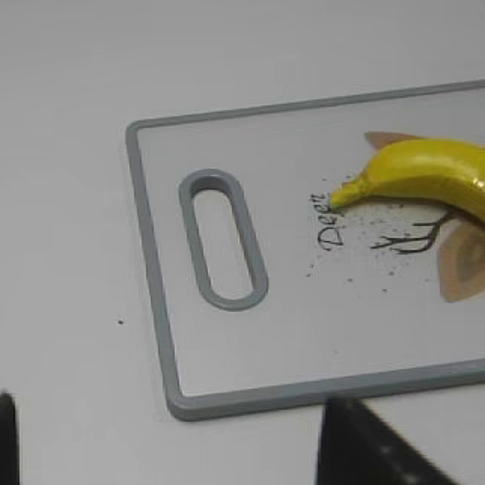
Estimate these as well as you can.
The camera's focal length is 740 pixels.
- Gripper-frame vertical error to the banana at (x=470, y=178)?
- Move the gripper 35 millimetres down.
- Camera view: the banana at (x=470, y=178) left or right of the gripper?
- For the banana at (x=470, y=178), it's right.
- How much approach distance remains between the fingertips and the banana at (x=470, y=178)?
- Roughly 313 millimetres ahead of the tips.
